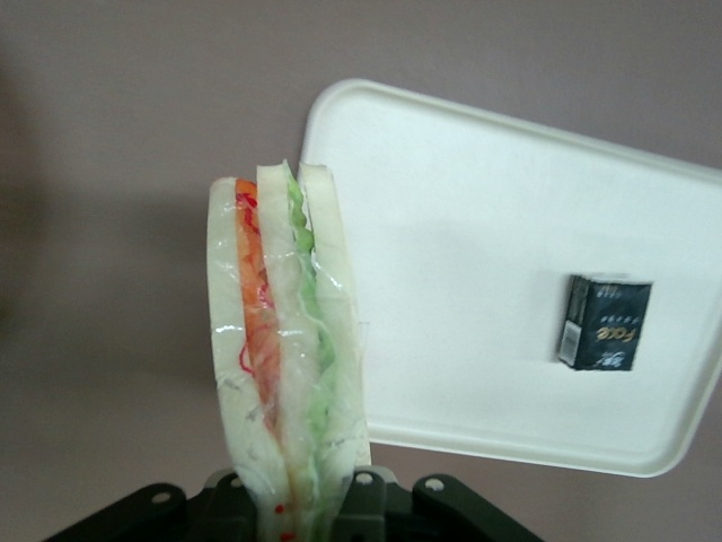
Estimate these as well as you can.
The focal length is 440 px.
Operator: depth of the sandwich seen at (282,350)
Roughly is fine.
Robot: About 12 cm from the camera.
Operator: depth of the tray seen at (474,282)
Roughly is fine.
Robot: About 34 cm from the camera.
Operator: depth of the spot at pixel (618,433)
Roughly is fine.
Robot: About 38 cm from the camera.
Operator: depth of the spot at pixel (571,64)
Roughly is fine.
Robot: About 31 cm from the camera.
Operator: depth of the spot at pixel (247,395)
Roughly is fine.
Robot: About 12 cm from the camera.
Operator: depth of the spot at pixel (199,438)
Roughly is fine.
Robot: About 35 cm from the camera.
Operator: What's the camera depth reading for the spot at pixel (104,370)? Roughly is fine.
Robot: The depth is 33 cm.
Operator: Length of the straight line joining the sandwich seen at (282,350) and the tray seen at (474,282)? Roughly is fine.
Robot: 24 cm or so.
